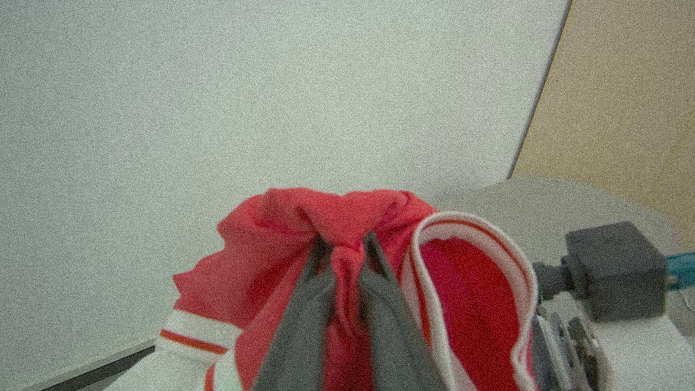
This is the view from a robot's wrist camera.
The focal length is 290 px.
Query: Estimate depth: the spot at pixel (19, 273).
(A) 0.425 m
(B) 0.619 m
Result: (A)
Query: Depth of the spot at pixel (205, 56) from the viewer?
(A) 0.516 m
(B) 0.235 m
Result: (A)
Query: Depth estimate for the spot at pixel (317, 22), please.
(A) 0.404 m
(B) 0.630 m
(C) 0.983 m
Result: (B)
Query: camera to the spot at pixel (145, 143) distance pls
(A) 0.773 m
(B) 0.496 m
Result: (B)
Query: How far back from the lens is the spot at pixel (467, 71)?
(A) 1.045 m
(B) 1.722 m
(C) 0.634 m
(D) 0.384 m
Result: (A)
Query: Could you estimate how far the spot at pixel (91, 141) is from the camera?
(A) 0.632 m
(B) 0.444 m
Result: (B)
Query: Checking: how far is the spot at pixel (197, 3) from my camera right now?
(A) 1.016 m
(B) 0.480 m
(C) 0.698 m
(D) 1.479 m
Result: (B)
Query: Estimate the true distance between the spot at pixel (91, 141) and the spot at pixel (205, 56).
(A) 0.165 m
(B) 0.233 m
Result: (B)
